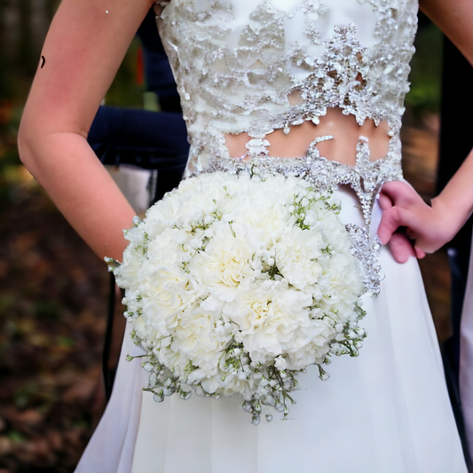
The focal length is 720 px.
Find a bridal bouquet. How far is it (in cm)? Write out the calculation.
Location: (240, 287)
Edges: (129, 318), (354, 257)
Apparent span = √((354 − 129)² + (318 − 257)²) = 233 px
Real span ≈ 24.0 cm
Depth = focal length × real span / apparent span = 720 × 24.0 / 233 = 74.2 cm
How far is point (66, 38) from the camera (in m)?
0.893
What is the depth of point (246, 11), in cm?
91.7
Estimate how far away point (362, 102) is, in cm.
95.4
